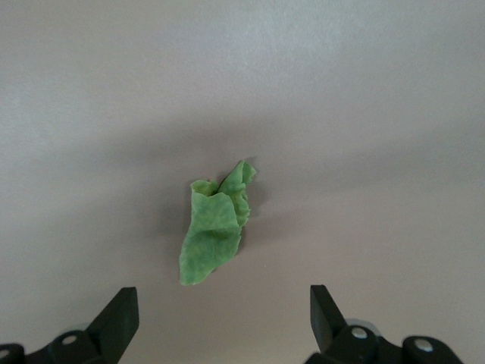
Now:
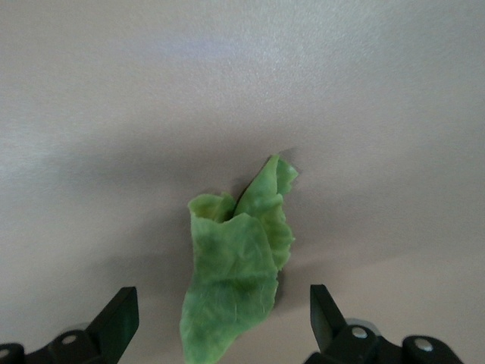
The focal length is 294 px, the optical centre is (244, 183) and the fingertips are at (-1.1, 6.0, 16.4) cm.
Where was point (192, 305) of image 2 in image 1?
[188, 244]
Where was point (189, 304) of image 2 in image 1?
[186, 243]
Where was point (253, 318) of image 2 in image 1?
[224, 256]
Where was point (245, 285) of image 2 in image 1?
[220, 235]
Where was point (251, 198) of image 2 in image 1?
[227, 184]
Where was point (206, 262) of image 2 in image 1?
[198, 218]
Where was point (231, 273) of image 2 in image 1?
[212, 226]
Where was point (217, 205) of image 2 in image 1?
[207, 186]
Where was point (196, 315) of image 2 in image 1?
[190, 251]
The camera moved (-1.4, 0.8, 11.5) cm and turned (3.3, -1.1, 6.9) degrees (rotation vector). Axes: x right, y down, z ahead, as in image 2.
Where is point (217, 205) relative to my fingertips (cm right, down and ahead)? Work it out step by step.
Same point in image 1: (207, 186)
Lens distortion: small
Corrected for the turn = (207, 186) rotated by (-3.3, 1.1, -6.9) degrees = (214, 207)
Shift in x = 214 - 217 = -3 px, too small to triangulate
Estimated depth ≈ 16.3 cm
Right of the camera = (x - centre x) · depth / focal length = (217 - 244) · 16.3 / 294 = -1.5 cm
Down from the camera = (y - centre y) · depth / focal length = (205 - 183) · 16.3 / 294 = 1.2 cm
From the fingertips = (right, down, depth) - fingertips = (-1.5, 1.2, 16.3) - (-1.1, 6.0, 16.4) = (-0.4, -4.8, -0.1) cm
Between the fingers? no
